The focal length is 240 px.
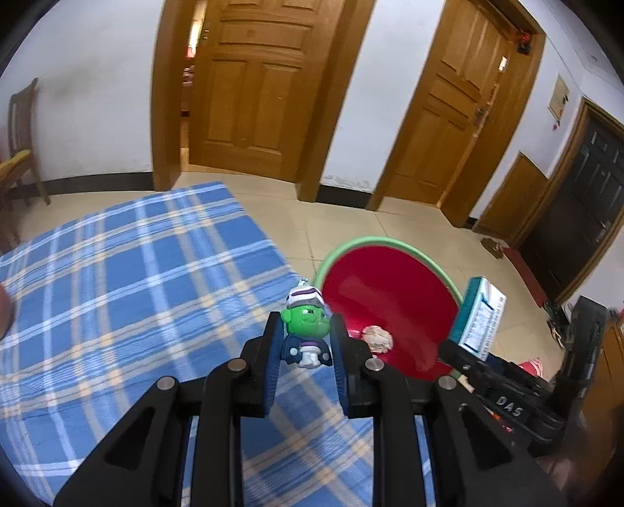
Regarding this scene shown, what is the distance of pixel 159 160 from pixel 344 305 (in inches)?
49.03

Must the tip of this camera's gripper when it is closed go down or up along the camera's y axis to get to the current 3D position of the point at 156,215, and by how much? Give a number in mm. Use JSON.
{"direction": "up", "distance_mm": 93}

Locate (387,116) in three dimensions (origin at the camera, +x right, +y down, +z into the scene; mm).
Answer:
(417, -753, 1071)

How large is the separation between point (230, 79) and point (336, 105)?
0.663 meters

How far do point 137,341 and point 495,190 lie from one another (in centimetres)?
227.6

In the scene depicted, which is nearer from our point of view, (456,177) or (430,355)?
(430,355)

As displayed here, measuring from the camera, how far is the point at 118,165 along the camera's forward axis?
0.995 meters

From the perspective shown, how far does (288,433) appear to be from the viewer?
14.8 cm

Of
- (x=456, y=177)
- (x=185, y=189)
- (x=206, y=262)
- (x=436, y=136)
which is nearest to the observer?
(x=206, y=262)

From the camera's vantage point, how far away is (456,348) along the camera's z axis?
0.539ft

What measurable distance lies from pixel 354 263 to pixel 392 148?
1139 millimetres

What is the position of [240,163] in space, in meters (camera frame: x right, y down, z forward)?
(-0.451, -0.619, 1.436)

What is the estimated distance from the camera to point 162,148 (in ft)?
3.310

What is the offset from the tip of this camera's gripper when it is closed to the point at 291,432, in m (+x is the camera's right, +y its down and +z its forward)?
(-0.013, 0.099, 0.018)

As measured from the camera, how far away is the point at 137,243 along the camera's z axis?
236mm

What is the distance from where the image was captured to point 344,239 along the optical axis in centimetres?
125.3

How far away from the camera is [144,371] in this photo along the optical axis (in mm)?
147

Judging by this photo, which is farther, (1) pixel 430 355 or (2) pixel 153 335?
(1) pixel 430 355

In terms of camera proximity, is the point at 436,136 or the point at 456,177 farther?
the point at 456,177

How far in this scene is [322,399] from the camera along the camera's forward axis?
17.4 centimetres

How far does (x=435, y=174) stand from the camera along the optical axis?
5.505ft

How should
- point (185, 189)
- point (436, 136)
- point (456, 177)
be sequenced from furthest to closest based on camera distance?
point (456, 177) → point (436, 136) → point (185, 189)

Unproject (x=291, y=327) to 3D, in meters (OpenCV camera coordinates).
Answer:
(-0.008, 0.033, 0.110)

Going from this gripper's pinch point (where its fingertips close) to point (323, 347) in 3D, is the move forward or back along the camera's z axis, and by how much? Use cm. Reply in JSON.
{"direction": "back", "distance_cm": 2.3}

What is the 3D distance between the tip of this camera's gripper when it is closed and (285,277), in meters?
0.131

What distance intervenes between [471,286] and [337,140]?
45.69 inches

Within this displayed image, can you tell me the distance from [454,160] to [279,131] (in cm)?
141.2
